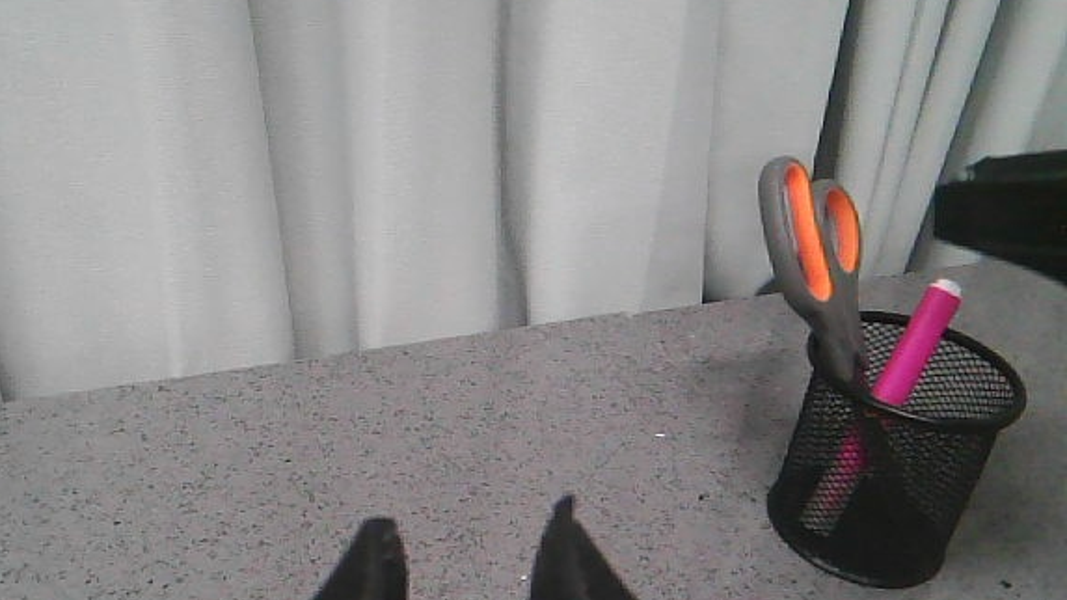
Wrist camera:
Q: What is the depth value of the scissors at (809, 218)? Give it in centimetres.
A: 40.5 cm from the camera.
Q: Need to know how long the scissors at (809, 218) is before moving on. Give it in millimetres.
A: close to 90 mm
